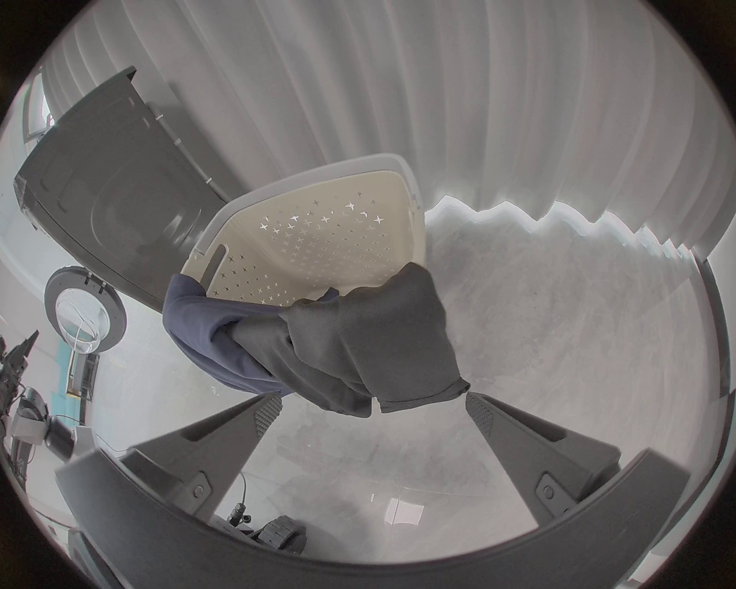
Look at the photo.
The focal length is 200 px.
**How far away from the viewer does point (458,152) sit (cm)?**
about 45.1 cm

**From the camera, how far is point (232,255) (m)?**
about 0.355 m

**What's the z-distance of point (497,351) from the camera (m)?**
about 0.399 m

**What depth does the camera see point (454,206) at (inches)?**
about 24.9 in

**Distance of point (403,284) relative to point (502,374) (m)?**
about 0.408 m

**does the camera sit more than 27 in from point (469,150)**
no

